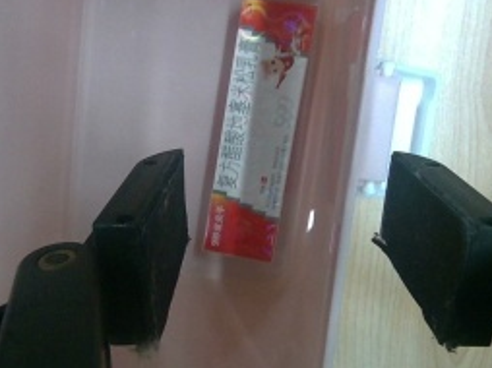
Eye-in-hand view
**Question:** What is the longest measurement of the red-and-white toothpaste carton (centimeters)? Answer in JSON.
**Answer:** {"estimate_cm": 13.8}

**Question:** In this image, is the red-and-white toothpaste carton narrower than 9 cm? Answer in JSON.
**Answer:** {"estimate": true}

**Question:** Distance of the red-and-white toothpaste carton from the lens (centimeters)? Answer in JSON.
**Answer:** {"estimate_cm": 22.8}

